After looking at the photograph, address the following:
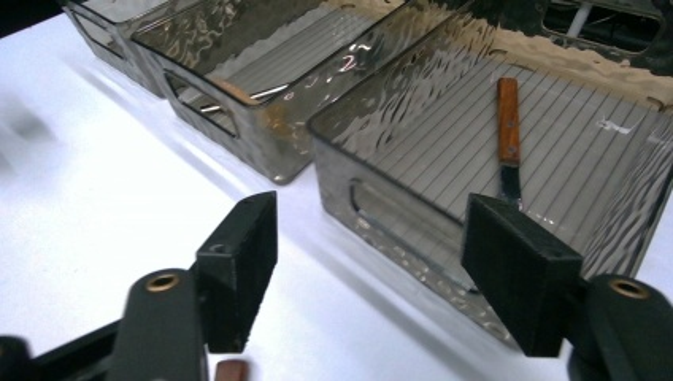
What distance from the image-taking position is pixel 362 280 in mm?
210

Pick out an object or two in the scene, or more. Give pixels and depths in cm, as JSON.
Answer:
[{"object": "wood-handled utensil", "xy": [508, 135], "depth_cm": 25.9}]

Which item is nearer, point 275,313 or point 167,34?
point 275,313

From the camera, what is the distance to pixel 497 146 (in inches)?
10.42

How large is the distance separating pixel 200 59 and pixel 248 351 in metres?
0.271

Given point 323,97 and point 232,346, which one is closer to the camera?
point 232,346

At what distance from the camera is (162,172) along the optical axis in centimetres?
28.0

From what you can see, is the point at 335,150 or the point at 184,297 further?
the point at 335,150

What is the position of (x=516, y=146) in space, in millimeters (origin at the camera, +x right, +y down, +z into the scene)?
(133, -32, 253)

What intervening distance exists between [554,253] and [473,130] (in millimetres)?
228

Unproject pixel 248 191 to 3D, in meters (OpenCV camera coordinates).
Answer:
(-0.066, 0.001, 0.260)

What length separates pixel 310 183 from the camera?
0.259m

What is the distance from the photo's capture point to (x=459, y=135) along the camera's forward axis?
27.5 cm

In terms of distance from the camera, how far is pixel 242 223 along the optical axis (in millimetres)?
81

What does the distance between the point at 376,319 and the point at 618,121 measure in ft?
0.816

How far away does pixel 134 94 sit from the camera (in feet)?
1.151

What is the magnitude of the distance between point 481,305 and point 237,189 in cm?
18.2

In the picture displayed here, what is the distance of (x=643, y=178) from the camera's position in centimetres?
20.3
